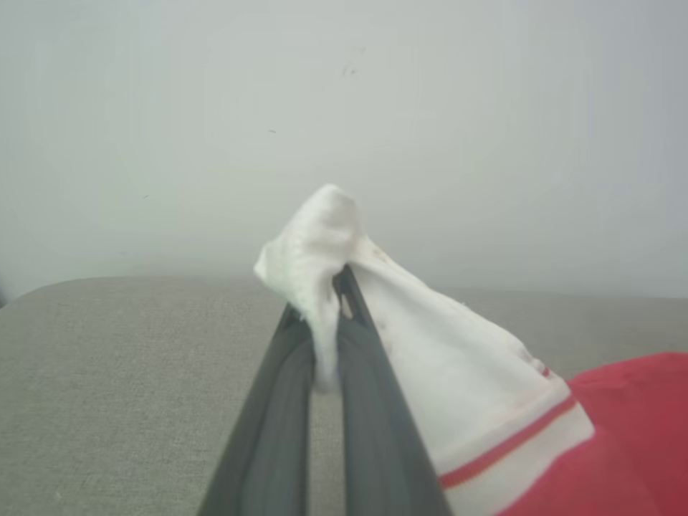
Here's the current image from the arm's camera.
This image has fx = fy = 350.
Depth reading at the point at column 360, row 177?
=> 0.574 metres
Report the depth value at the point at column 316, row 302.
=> 0.074 metres
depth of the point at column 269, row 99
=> 0.512 metres
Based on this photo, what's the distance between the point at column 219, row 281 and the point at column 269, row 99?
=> 0.276 metres
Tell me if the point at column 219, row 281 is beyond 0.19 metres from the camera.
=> yes
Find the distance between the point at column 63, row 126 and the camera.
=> 0.523 metres
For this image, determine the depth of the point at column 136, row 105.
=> 0.511 metres
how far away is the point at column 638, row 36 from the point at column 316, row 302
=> 0.690 metres
